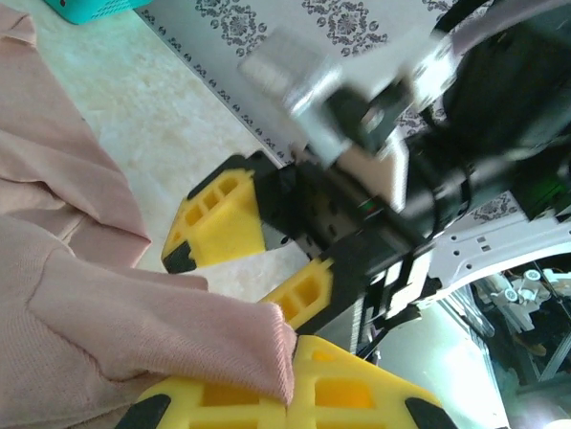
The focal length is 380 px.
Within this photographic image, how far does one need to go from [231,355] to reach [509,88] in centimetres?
15.5

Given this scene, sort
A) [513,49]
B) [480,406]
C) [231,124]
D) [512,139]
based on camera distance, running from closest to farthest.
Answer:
1. [513,49]
2. [512,139]
3. [231,124]
4. [480,406]

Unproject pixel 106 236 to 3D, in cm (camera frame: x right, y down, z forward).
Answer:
(-14.9, 1.8, 31.0)

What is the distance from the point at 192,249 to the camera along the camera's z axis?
0.639 feet

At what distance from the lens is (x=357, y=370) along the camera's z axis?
0.241 feet

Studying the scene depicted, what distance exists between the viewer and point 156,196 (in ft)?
1.285

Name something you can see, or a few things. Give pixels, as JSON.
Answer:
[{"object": "pink cloth", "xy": [128, 322]}]

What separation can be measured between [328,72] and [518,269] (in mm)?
1380

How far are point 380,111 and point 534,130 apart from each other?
0.277 feet

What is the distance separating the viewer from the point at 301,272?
0.506ft

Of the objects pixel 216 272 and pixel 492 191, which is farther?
pixel 216 272

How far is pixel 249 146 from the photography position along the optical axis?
0.588 metres

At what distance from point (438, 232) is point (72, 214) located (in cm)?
26.7

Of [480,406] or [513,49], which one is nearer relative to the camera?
[513,49]

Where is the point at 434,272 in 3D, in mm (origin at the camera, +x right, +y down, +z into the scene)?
(156, 61, 393)

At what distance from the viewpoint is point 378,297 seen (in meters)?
0.162

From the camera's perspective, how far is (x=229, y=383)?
7.1 cm

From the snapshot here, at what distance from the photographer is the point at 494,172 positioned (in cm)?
20.2
